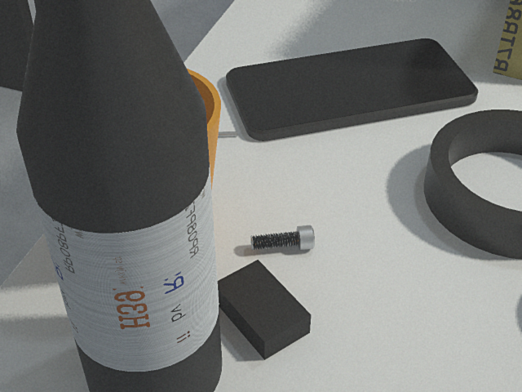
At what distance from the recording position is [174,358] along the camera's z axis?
28.6cm

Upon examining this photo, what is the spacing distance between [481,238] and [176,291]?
7.27 inches

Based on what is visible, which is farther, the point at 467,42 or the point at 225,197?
the point at 467,42

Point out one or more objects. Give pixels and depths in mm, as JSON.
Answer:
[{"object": "bolt", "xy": [286, 239], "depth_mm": 380}, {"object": "phone", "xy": [347, 88], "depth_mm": 477}]

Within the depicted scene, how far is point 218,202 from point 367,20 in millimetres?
221

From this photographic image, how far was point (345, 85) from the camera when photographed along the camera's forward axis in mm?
480

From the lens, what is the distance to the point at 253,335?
0.336 m

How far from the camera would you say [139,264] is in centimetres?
24.5

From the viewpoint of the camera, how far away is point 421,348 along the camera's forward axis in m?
0.341

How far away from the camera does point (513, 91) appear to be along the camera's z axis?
19.21 inches

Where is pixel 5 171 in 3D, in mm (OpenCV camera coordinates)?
(-583, -57, 1713)

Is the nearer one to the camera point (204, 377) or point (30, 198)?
point (204, 377)

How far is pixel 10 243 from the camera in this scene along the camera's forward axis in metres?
1.546

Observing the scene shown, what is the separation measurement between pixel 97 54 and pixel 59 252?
7.8cm

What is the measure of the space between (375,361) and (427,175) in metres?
0.118

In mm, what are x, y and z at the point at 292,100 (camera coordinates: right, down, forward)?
(20, -60, 468)

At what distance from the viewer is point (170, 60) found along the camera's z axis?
221mm

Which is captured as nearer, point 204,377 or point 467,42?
point 204,377
